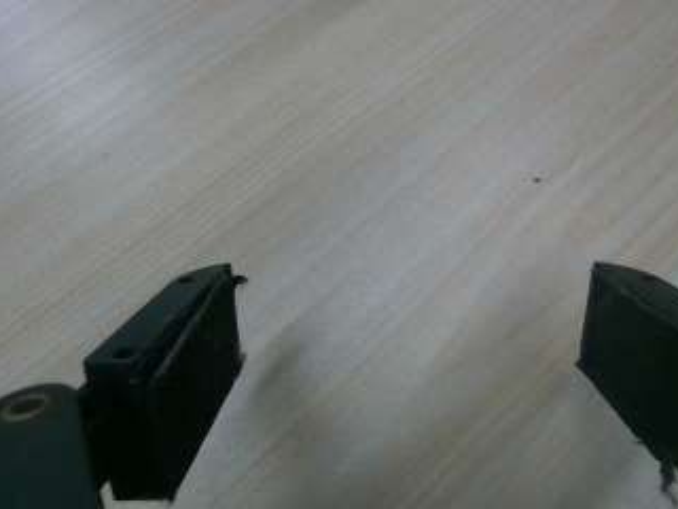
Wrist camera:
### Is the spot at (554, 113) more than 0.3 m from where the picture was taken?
No

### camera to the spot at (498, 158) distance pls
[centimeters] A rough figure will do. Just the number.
13

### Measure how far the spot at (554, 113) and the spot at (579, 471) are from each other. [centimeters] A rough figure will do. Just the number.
10

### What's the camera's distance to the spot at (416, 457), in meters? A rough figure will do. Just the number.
0.11

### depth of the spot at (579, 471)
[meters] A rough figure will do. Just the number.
0.10

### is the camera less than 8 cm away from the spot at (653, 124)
No

